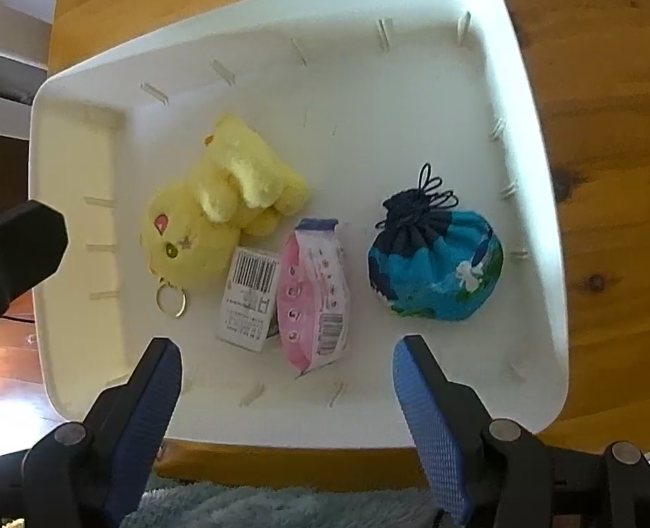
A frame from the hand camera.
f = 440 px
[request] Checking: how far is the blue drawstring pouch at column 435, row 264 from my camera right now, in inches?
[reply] 8.7 in
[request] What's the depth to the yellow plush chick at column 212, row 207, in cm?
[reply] 24.7 cm
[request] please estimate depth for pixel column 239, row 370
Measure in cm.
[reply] 29.4 cm
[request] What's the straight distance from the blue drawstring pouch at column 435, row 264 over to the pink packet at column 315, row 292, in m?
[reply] 0.067 m
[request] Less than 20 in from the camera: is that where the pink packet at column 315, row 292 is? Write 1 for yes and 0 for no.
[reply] 1
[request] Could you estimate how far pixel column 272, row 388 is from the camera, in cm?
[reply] 28.8 cm
